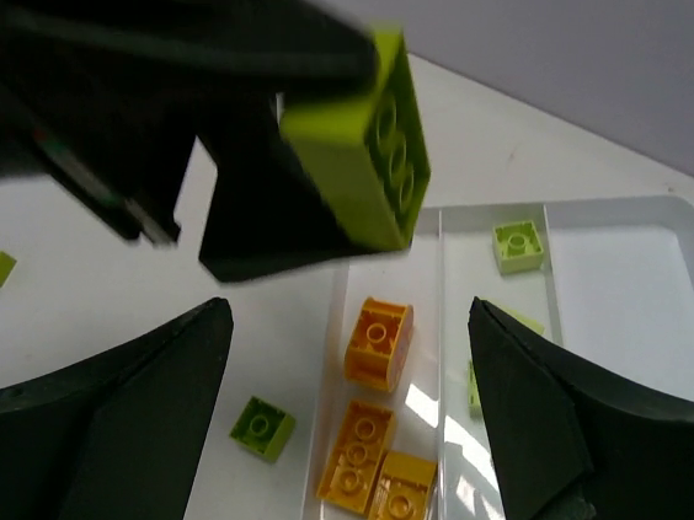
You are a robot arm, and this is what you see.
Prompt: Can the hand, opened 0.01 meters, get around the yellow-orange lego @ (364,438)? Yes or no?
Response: no

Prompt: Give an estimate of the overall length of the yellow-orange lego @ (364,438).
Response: ~0.064 meters

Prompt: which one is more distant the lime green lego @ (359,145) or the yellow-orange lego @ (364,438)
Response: the yellow-orange lego

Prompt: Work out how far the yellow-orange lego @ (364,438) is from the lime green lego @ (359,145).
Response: ~0.244 meters

